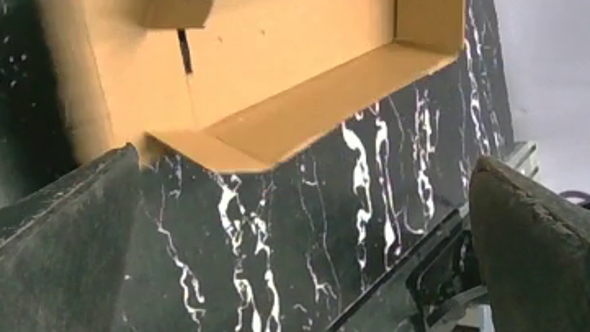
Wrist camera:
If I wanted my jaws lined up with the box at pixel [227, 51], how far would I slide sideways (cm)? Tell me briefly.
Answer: 3.8 centimeters left, approximately.
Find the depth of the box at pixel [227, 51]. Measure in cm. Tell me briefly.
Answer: Estimated at 30.9 centimeters.
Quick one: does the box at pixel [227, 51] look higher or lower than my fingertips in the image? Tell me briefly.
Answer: The box at pixel [227, 51] is higher in the image.
